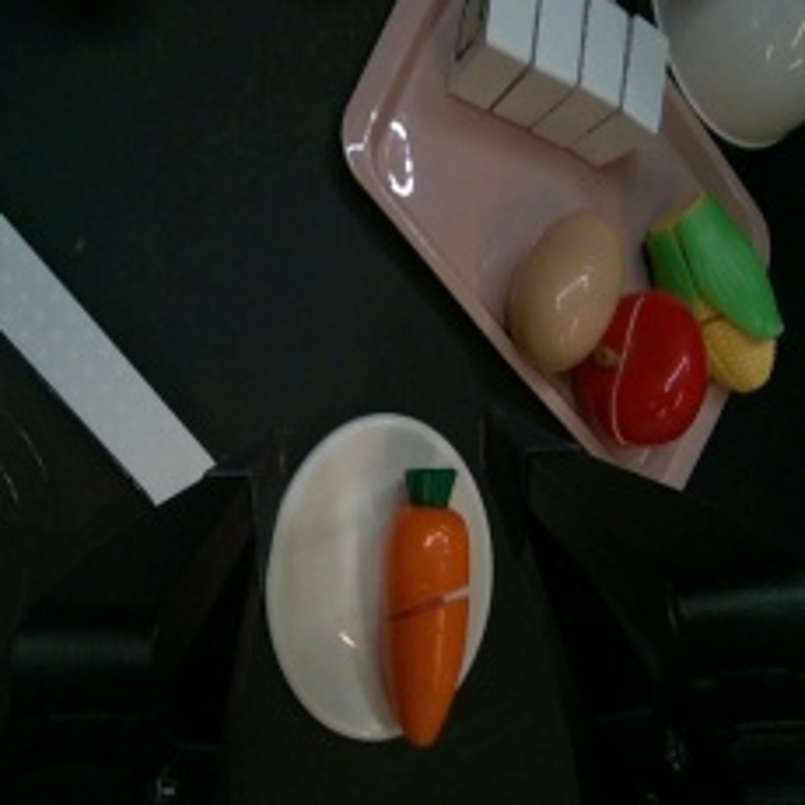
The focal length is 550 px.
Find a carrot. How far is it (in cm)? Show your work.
Pixel: (425, 614)
Edges: (390, 609), (467, 609)
Size in the image = 467 - 390 = 77 px
True size: about 2.8 cm
Depth = focal length * true size / size in the image = 550 * 2.8 / 77 = 20.0 cm
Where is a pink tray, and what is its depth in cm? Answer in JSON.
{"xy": [407, 131], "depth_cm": 24.9}
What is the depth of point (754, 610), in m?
0.071
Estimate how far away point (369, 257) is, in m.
0.242
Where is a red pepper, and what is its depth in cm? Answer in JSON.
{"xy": [638, 369], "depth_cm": 23.2}
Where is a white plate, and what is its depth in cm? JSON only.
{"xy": [327, 663], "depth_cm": 21.1}
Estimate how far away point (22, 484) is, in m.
0.194
